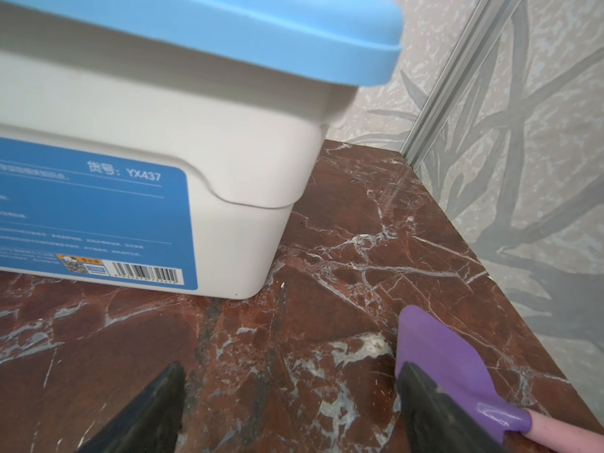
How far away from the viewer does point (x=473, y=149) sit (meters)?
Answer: About 0.41 meters
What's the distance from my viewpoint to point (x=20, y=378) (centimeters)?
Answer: About 13 centimeters
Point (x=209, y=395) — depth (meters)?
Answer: About 0.15 meters
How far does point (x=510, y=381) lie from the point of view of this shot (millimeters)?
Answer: About 217 millimeters
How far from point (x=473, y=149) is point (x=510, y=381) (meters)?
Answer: About 0.31 meters
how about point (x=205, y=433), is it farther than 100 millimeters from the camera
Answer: Yes
